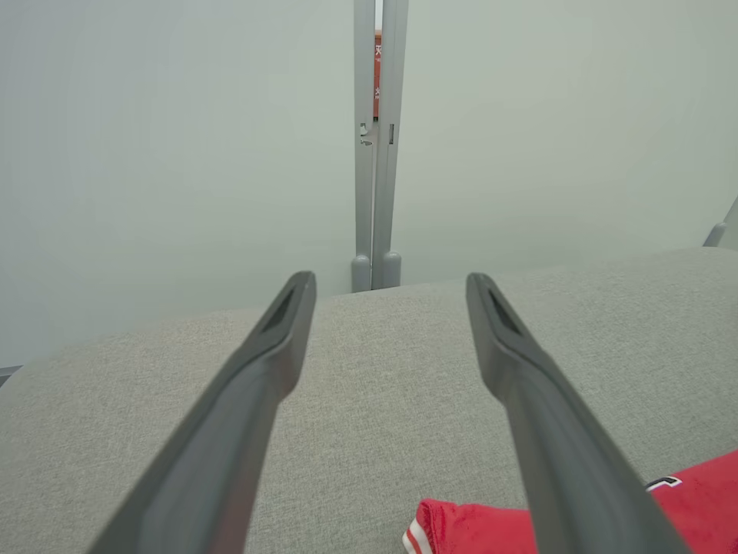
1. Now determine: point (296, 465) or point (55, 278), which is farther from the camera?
point (55, 278)
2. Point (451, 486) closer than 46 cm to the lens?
yes
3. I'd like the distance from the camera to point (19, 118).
51.8 cm
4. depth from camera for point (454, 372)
36.6 cm
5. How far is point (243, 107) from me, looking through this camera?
57.4 cm
